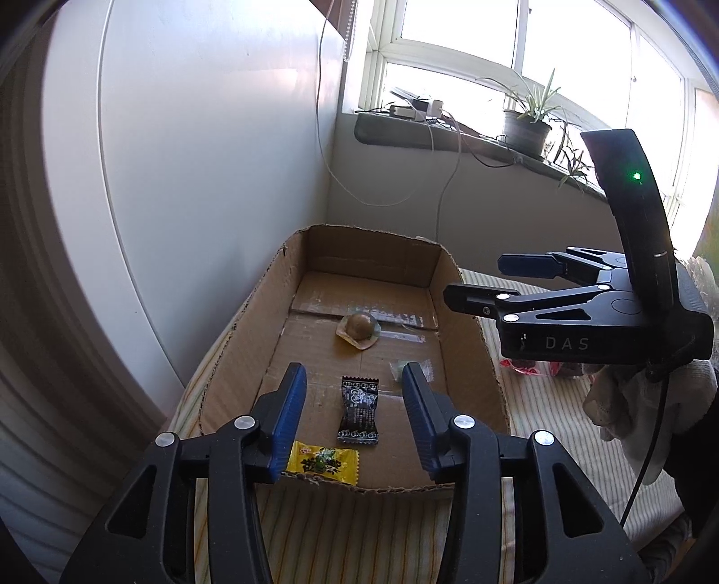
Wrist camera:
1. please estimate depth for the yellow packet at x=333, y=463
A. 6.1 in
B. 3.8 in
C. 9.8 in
A.
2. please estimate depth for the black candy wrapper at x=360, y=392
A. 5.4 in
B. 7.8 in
B.
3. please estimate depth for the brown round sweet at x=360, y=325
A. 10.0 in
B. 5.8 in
A.
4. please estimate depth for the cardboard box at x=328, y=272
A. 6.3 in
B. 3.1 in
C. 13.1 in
C.
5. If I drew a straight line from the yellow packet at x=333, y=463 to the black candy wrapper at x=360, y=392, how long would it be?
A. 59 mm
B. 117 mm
A.
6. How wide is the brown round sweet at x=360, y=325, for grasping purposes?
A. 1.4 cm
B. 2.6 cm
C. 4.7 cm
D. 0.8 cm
B.
